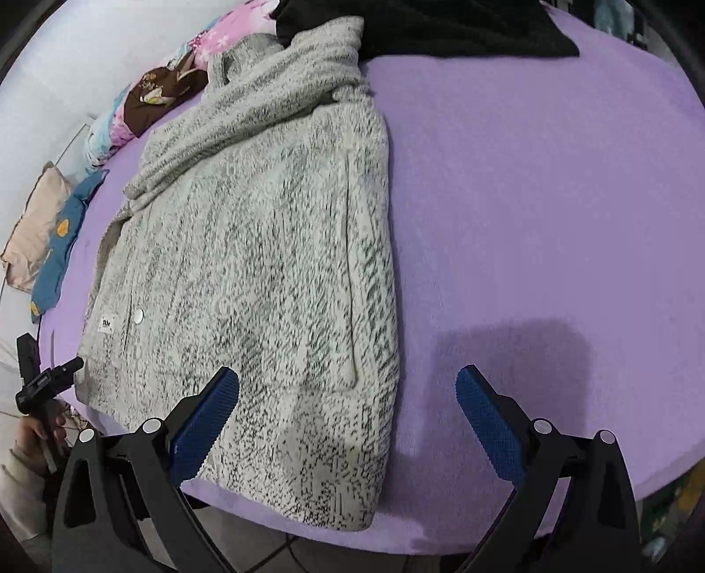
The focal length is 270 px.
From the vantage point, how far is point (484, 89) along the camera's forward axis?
18.9 centimetres

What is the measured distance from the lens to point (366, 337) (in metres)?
0.14

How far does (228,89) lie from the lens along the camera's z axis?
30.4 centimetres

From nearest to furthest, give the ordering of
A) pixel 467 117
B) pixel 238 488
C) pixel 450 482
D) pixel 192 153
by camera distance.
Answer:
1. pixel 450 482
2. pixel 238 488
3. pixel 467 117
4. pixel 192 153

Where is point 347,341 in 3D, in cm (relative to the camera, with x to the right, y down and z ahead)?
(-0.1, 2.4, 14.4)

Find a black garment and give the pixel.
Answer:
(440, 26)

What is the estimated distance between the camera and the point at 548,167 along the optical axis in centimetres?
14.5

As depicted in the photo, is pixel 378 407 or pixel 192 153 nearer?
pixel 378 407

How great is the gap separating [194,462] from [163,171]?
1.390 ft

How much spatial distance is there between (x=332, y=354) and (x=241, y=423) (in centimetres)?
8.1

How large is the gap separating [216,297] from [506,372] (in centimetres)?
21.7

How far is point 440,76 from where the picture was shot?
219 millimetres

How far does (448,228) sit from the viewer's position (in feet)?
0.52

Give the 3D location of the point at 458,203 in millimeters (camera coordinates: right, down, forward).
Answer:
(71, -60, 161)

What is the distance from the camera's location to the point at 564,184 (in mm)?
137

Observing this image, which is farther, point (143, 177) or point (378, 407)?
point (143, 177)

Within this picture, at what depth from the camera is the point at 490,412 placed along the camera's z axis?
0.247 ft

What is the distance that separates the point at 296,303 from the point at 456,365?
10.3cm
